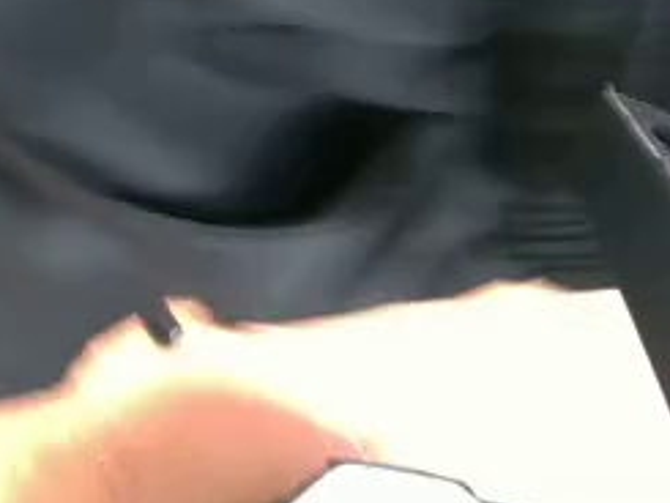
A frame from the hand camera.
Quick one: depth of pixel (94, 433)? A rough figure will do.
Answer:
1.3 m
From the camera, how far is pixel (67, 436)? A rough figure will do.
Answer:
1.3 m
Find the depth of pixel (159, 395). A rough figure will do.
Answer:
1.3 m
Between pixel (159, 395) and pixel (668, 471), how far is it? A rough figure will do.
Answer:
0.8 m
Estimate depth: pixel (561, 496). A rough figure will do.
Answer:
1.4 m
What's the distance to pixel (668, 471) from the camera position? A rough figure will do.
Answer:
1.5 m
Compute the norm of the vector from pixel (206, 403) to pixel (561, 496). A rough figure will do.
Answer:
0.5 m
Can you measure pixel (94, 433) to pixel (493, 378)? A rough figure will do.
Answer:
0.6 m
